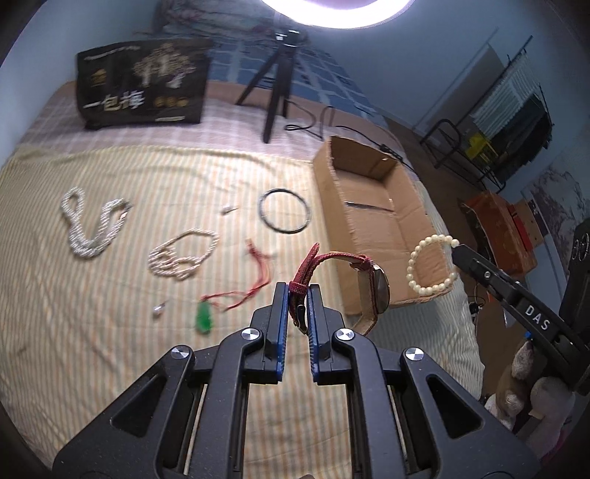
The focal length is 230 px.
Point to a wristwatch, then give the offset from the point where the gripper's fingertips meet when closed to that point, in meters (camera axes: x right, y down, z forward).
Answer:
(372, 291), offset (0.045, -0.001, -0.008)

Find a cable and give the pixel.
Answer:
(299, 128)

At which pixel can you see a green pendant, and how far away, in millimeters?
(205,319), 195 millimeters

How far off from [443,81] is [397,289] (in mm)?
2108

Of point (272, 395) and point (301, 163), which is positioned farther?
point (301, 163)

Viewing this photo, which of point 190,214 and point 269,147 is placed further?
point 269,147

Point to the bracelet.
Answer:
(430,265)

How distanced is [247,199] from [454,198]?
69.86 inches

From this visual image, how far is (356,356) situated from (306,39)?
118.7 cm

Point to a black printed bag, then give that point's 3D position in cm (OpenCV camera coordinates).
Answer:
[142,85], at (-23.2, -22.3, 23.1)

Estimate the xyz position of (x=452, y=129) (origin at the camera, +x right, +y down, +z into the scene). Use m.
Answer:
(1.518, -0.997, 1.642)

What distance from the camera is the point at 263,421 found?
16.3 centimetres

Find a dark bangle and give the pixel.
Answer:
(284, 210)

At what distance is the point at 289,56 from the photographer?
0.936ft

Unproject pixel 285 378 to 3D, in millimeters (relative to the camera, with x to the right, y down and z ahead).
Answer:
(-10, 147, 195)

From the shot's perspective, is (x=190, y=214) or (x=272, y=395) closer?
(x=272, y=395)

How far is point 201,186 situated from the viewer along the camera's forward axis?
26.9 centimetres

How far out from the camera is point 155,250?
0.21 meters

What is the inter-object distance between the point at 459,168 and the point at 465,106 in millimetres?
704

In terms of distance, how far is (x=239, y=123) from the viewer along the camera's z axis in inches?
14.49

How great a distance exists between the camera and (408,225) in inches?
14.20

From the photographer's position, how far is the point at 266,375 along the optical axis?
0.217 feet

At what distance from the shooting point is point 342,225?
0.846 ft
